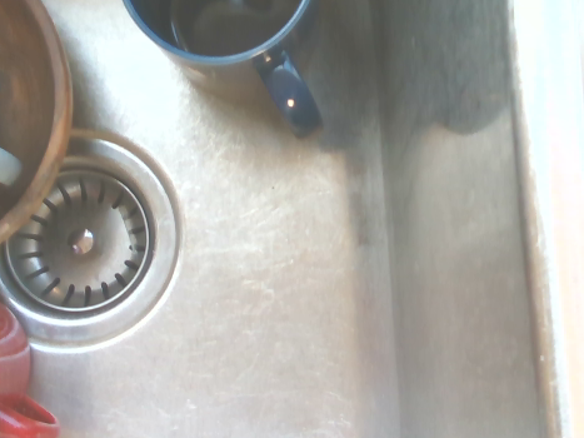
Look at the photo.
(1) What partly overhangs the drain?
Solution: The brown, round-rimmed vessel partly overhangs the drain.
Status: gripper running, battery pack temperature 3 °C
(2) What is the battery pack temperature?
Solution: 3 °C
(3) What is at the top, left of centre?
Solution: A blue mug
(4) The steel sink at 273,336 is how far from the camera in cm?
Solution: ~38.5 cm
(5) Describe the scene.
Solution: The photo looks down into a worn, scratched metal sink. A mug sits at the top, part of a brown, round-rimmed vessel shows at the left, and something red is in the lower left corner. A slotted strainer covers the drain, and bright light washes out the right edge.
